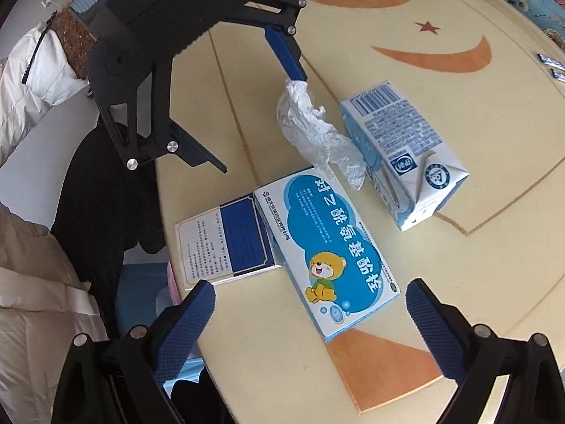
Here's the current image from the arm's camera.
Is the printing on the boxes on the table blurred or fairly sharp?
Fairly sharp
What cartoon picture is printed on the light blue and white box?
It shows a yellow cartoon bear.
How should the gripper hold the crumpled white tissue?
Pinch it lightly so it doesn't tear
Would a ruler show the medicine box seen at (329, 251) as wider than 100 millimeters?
no
